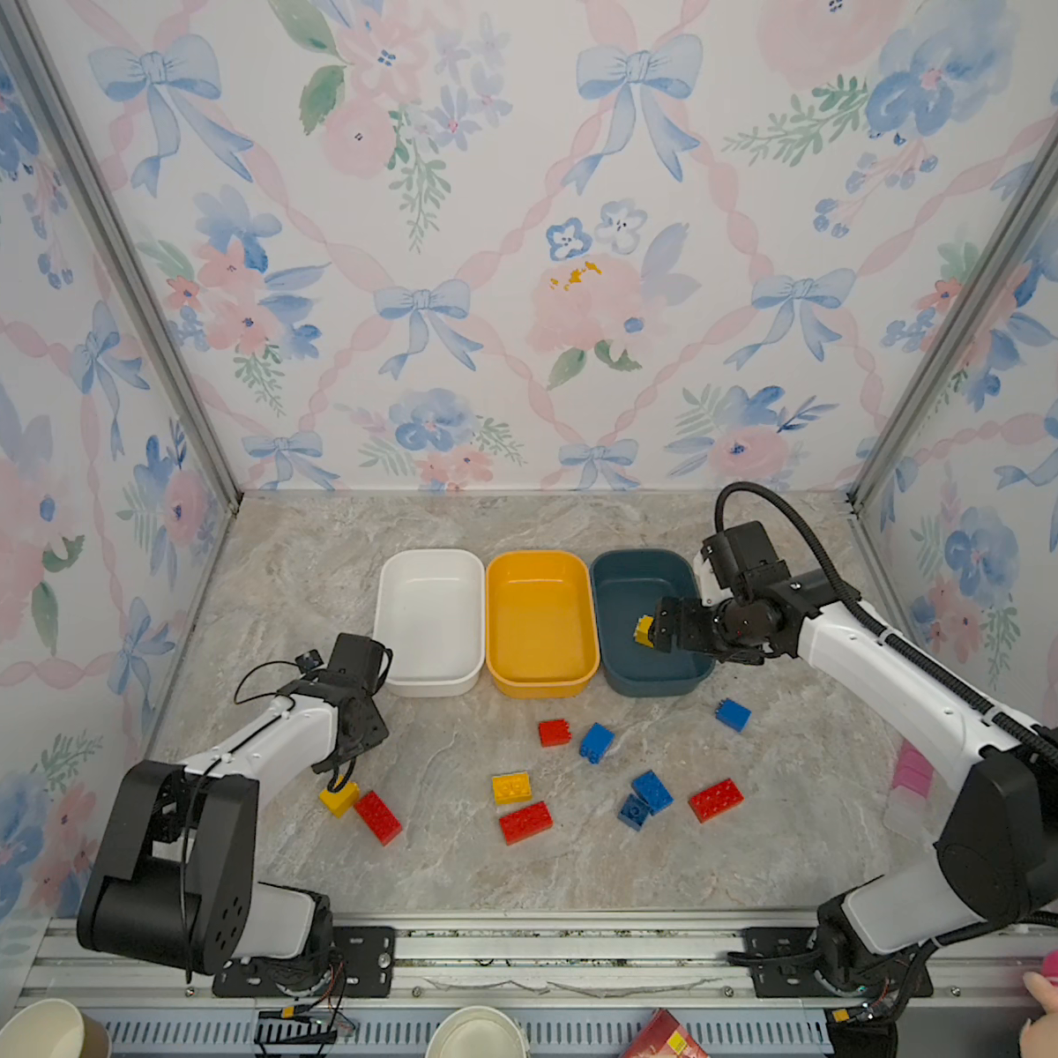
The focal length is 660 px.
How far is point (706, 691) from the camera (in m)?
0.98
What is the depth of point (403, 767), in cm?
90.4
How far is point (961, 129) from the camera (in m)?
0.80
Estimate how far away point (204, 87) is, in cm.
76.8
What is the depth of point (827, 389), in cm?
109.3
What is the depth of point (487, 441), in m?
1.19
